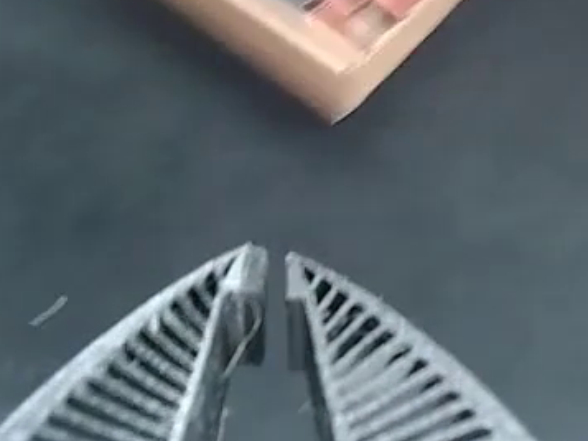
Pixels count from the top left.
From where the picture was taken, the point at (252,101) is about 0.341 metres away.
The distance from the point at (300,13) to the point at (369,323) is 0.259 metres.
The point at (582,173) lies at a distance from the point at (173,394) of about 0.277 metres.
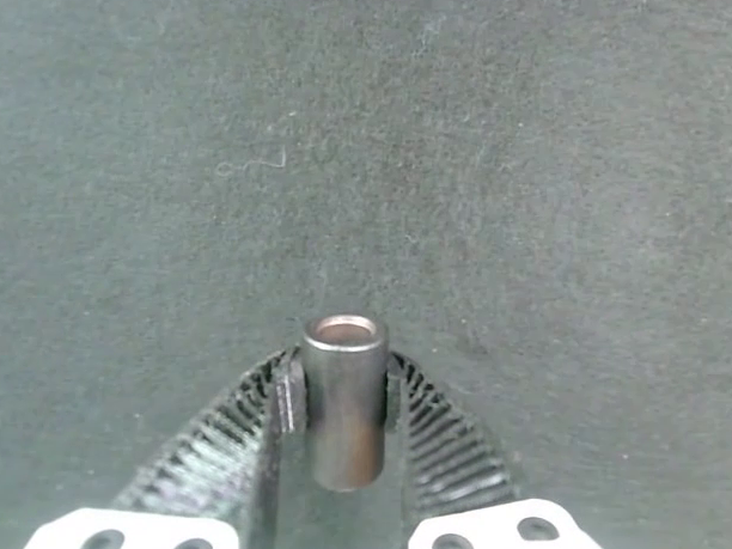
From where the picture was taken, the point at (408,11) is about 0.167 metres away.
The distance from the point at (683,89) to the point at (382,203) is 0.093 metres.
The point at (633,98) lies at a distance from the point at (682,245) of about 0.045 metres.
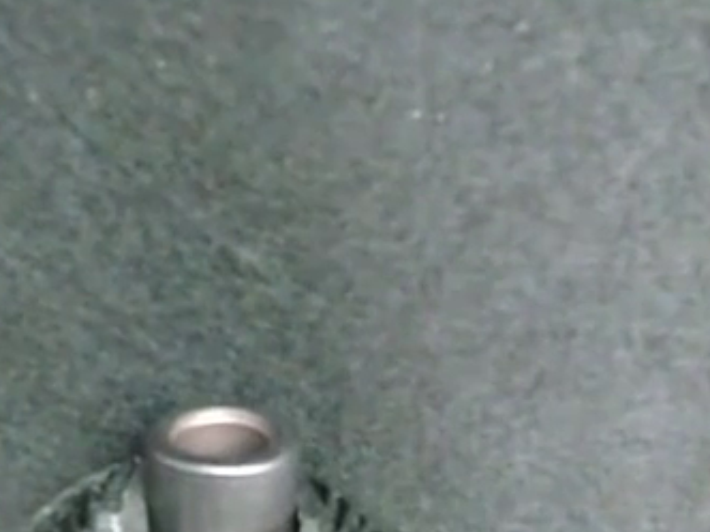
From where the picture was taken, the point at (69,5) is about 0.121 metres away.
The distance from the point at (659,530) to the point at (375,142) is 0.070 metres.
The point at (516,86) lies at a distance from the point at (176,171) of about 0.044 metres.
